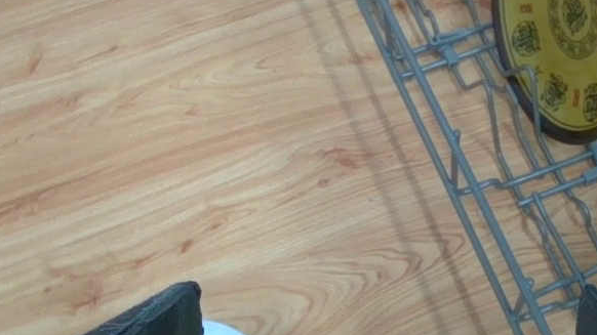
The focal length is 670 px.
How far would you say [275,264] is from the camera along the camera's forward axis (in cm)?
41.9

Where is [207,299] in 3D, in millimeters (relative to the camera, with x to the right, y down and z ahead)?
(-55, 82, 417)

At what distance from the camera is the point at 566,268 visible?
0.381 metres

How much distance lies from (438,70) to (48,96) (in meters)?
0.281

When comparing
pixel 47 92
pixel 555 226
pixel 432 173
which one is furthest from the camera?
pixel 47 92

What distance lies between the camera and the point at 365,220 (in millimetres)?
420

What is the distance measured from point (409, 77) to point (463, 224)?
0.126 metres

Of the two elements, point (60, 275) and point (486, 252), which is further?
point (60, 275)

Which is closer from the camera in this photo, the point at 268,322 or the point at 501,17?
the point at 268,322

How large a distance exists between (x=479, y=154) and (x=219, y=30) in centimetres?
21.6

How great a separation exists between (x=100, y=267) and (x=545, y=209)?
284 millimetres

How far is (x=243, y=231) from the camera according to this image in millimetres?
434

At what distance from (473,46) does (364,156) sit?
11.4cm

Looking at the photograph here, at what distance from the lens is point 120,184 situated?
18.40 inches

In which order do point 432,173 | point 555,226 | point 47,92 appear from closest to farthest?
point 555,226 → point 432,173 → point 47,92

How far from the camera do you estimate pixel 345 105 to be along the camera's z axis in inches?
18.24

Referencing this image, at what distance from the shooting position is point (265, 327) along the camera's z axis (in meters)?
0.402

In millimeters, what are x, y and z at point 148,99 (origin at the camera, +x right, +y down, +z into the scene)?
(-104, -47, 496)

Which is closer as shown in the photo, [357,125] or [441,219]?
[441,219]

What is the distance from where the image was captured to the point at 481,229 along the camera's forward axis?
40.2 centimetres

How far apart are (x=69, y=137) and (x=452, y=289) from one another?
0.287 meters

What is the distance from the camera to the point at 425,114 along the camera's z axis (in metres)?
0.449

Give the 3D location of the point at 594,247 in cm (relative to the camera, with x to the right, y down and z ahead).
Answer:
(18.0, 4.8, 38.2)
